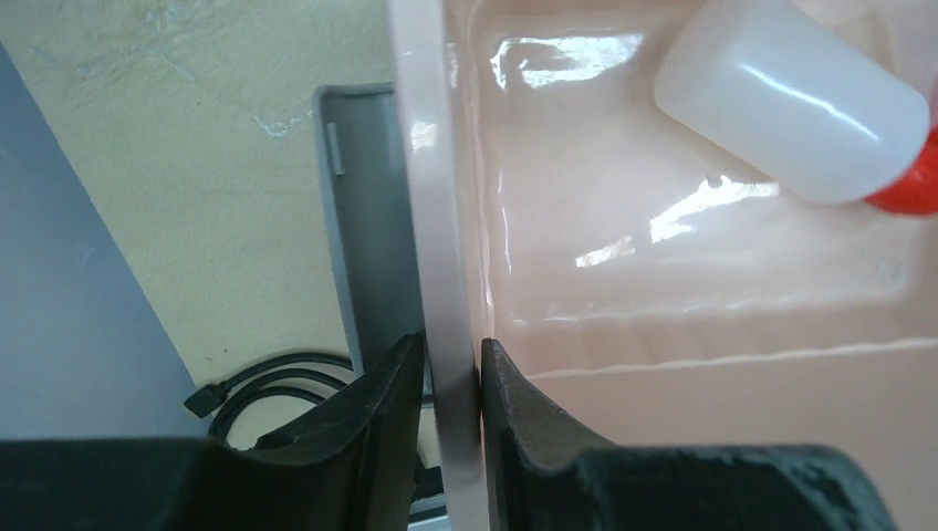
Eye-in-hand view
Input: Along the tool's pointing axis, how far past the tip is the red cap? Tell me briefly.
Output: 3.6 in ahead.
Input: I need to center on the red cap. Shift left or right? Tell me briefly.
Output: Right for the red cap.
